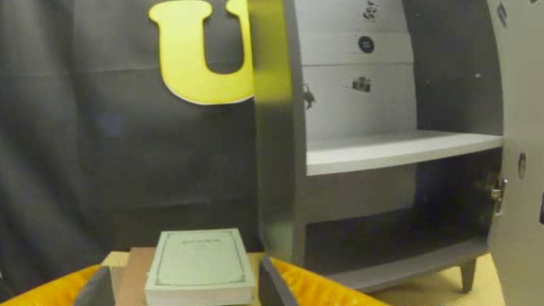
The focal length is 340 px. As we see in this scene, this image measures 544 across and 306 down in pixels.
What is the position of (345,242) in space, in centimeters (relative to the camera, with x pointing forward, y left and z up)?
(60.5, -14.3, -19.0)

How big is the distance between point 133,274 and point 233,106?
1.740ft

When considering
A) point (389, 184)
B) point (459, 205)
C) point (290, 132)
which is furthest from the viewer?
point (389, 184)

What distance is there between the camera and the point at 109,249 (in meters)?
0.887

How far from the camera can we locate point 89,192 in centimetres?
82.6

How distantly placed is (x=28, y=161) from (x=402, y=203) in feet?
3.220

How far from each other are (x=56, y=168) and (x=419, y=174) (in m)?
0.934

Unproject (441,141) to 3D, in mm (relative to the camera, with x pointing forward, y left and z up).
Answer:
(520, -289, 8)

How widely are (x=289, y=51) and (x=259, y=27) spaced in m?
0.196

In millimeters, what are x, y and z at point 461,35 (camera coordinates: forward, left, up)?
(555, -391, 231)

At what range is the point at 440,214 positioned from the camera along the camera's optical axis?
0.674 meters

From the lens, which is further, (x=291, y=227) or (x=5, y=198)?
(x=5, y=198)

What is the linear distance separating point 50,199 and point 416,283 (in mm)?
967

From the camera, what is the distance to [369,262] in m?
0.518

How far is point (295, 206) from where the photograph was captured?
43.0cm

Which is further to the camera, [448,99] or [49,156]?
[49,156]

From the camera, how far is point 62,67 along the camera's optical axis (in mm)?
754

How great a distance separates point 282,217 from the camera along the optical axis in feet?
1.683

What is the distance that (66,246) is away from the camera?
0.832 m

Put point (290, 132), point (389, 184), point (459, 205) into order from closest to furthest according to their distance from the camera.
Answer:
point (290, 132)
point (459, 205)
point (389, 184)

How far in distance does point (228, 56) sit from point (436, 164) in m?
0.606

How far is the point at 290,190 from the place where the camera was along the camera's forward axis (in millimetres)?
455

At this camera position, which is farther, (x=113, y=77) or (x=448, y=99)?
(x=113, y=77)
